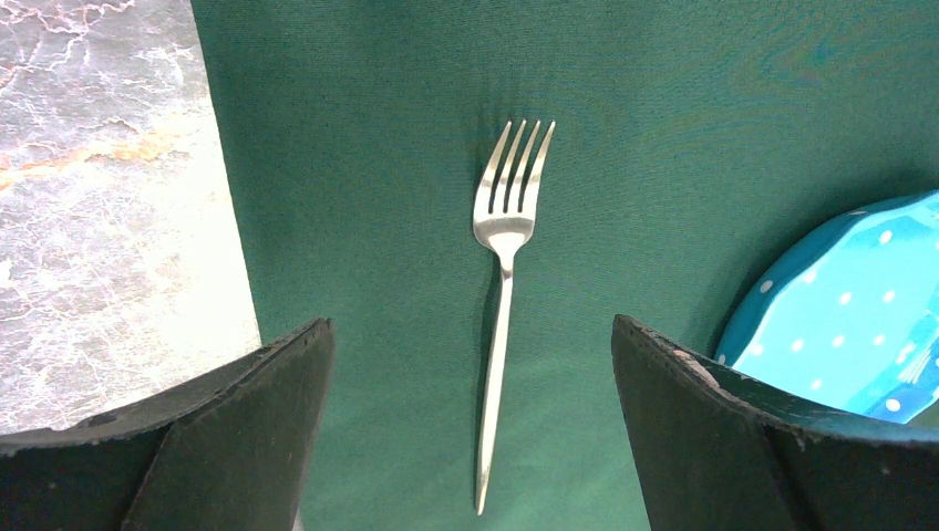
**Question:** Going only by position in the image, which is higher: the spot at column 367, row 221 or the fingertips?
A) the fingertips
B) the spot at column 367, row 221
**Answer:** B) the spot at column 367, row 221

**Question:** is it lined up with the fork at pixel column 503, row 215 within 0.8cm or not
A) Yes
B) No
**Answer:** B) No

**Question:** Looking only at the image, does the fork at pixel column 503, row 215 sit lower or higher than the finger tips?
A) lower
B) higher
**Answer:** B) higher

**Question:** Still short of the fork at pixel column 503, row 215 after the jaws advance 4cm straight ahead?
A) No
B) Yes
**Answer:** B) Yes

